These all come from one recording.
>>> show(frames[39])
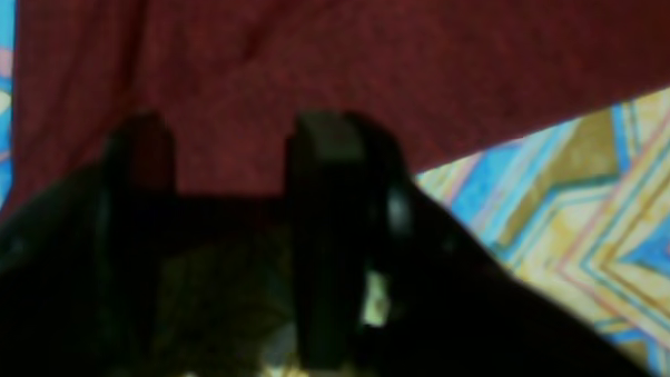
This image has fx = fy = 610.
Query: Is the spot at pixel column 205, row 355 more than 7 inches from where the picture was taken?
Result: no
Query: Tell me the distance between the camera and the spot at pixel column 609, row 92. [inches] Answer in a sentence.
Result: Its depth is about 5.6 inches.
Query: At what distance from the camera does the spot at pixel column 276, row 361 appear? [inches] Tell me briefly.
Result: Looks like 5.6 inches.
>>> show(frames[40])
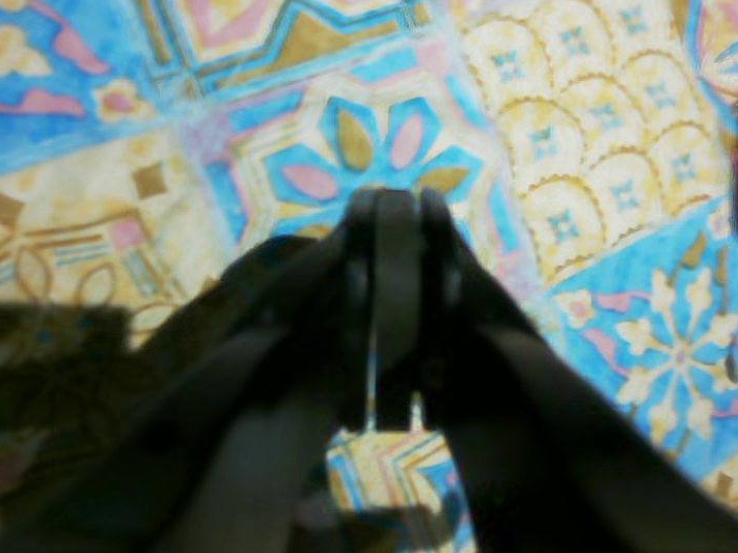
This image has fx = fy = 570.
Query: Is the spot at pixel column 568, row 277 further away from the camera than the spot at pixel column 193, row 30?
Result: yes
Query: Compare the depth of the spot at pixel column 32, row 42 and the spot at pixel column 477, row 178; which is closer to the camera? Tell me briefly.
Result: Should be the spot at pixel column 32, row 42.
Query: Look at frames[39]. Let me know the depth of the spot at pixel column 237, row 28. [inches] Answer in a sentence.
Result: It's about 5.3 inches away.
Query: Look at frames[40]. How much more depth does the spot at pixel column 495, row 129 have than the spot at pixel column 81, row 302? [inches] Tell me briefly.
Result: 1.3 inches.
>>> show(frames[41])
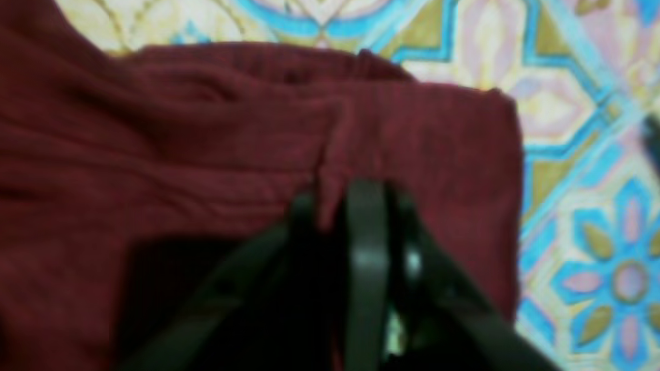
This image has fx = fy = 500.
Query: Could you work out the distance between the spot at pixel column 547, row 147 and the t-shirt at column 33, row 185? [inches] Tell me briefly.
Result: Roughly 6.8 inches.
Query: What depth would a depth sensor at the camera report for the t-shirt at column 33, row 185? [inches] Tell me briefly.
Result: Estimated at 5.6 inches.
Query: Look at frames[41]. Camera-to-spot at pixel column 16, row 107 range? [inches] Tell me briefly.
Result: Roughly 5.6 inches.
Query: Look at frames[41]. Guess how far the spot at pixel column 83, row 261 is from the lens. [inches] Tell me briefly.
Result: 5.6 inches.
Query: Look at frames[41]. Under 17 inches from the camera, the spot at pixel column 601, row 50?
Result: yes
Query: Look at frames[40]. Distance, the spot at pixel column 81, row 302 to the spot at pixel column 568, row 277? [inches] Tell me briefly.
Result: Best guess: 5.7 inches.
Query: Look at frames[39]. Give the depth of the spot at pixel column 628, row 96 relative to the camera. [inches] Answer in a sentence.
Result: The camera is 5.6 inches from the spot at pixel column 628, row 96.
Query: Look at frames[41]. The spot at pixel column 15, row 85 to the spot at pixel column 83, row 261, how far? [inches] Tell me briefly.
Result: About 2.0 inches.
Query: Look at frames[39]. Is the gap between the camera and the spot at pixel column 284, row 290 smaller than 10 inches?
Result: yes
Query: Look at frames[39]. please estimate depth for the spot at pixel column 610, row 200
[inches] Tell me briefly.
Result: 5.7 inches.
